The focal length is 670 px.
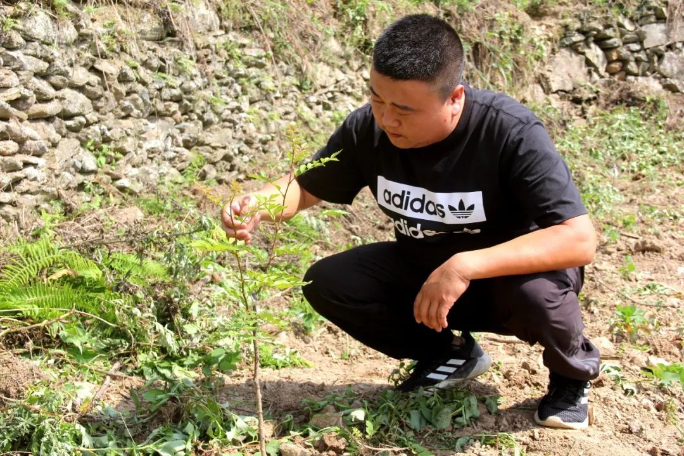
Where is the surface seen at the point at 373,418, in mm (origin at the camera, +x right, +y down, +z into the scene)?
(124, 757, 2650)

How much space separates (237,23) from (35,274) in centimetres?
300

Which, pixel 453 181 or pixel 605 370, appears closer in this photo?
pixel 453 181

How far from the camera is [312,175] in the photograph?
2.87 meters

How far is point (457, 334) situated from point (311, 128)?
294 centimetres

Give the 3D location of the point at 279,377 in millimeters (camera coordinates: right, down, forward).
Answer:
(-297, 711, 3188)

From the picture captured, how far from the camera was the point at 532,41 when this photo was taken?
328 inches

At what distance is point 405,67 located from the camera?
2295 mm

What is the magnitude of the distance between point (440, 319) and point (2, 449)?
155cm

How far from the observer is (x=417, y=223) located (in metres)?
2.68

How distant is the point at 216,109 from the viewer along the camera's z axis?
206 inches

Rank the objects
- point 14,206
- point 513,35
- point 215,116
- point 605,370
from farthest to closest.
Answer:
point 513,35, point 215,116, point 14,206, point 605,370

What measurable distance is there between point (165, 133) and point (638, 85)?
6477 millimetres

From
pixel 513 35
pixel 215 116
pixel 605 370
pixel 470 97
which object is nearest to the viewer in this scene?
pixel 470 97

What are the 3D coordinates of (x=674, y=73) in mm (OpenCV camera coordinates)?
(4387, -2033, 8812)

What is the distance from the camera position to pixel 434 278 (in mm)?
2287

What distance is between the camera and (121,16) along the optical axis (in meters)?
4.54

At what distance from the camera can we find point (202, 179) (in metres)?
5.14

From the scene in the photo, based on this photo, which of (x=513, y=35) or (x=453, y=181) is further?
(x=513, y=35)

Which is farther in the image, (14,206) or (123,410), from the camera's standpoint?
(14,206)

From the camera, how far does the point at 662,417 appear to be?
2760 mm

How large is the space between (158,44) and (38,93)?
1.12 meters

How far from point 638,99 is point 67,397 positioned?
8.01 metres
